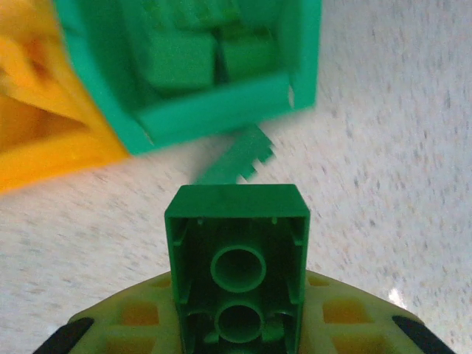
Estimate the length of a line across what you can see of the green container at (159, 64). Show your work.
Real size ≈ 12.3 cm
Opposite edges: (79, 77), (316, 77)
Size in the image = 316 - 79 = 237 px
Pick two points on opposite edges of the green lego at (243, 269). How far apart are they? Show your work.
Real size ≈ 2.9 cm
Opposite edges: (172, 269), (304, 269)
Size in the image = 304 - 172 = 132 px
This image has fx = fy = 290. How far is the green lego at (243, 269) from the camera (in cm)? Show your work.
Distance = focal length * real size / size in the image = 290 * 2.9 / 132 = 6.4 cm
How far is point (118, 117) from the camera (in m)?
0.157
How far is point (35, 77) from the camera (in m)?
0.165
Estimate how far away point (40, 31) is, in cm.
13.5
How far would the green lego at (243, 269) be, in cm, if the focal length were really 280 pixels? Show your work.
Distance = focal length * real size / size in the image = 280 * 2.9 / 132 = 6.2 cm
